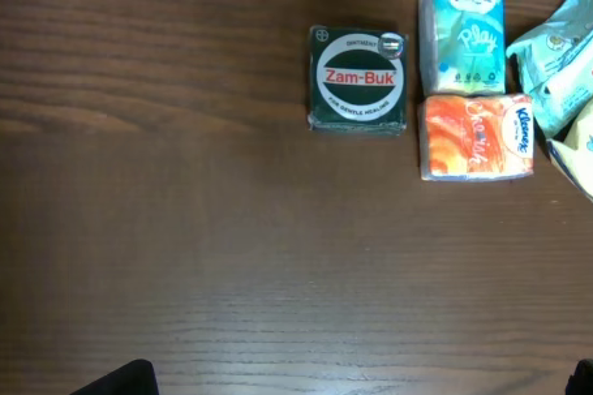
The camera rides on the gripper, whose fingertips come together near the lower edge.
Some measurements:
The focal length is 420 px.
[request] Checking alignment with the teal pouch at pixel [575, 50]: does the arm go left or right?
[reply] From the hand's current position, the teal pouch at pixel [575, 50] is to the right.
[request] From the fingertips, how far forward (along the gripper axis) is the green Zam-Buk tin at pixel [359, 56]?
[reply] Along the tool axis, the green Zam-Buk tin at pixel [359, 56] sits beyond the tool tip by 22.2 cm.
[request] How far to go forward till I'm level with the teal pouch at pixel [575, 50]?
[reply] Along the tool axis, the teal pouch at pixel [575, 50] sits beyond the tool tip by 22.5 cm.
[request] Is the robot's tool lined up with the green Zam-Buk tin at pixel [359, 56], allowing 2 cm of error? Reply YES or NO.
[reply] NO
